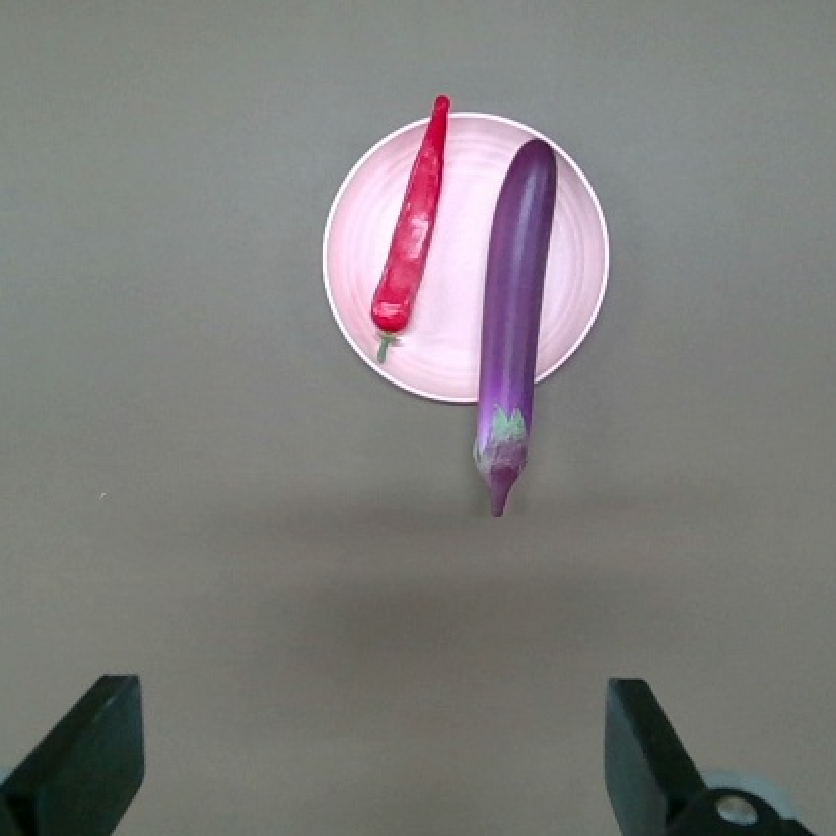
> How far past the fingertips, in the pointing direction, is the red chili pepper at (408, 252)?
approx. 39.1 centimeters
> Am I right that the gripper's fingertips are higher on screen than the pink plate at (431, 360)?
no
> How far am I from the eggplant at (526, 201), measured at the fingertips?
approx. 39.8 centimeters
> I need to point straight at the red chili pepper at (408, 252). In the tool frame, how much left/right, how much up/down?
left: 0.2 centimeters / up: 12.9 centimeters
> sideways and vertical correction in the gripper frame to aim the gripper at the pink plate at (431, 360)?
right: 1.3 centimeters / up: 5.4 centimeters
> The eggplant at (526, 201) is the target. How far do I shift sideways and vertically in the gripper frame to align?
right: 7.4 centimeters / up: 15.8 centimeters
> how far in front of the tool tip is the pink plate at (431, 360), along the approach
approx. 41.0 centimeters
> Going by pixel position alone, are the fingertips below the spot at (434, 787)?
no
